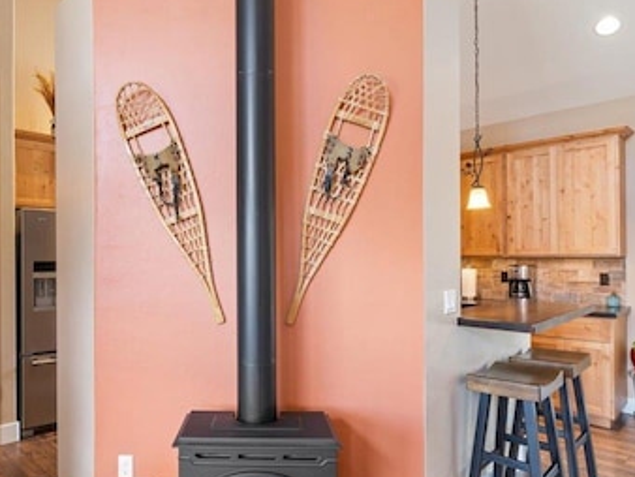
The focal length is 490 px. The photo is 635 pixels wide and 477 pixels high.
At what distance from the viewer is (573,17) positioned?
4.10m

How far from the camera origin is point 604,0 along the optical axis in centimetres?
394

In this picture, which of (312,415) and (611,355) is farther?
(611,355)

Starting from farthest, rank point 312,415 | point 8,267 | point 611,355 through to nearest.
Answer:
point 611,355
point 8,267
point 312,415

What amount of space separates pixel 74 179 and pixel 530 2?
3565 millimetres

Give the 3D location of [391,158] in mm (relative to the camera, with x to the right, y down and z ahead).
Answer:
(306, -354, 2327)

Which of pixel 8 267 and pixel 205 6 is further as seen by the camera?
pixel 8 267

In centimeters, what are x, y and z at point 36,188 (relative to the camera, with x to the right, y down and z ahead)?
(-238, -42, 379)

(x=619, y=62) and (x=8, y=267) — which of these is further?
(x=619, y=62)

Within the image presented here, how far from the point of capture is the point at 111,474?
2.13 m

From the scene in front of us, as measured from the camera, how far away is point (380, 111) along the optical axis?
2.29m

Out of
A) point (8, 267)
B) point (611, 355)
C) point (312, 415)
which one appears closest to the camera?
point (312, 415)

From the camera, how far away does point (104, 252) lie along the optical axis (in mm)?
2157

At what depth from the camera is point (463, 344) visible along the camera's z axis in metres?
2.68

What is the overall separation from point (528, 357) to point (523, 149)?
231 centimetres

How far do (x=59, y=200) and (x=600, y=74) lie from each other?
436cm

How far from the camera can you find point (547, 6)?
4054 mm

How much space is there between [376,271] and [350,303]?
0.19 meters

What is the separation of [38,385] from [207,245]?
238 cm

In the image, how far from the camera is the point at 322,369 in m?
2.25

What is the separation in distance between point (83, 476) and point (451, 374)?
1906 mm

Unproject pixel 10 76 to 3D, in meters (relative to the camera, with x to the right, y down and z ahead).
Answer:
(-2.34, -1.23, 3.41)

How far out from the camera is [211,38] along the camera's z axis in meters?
2.24
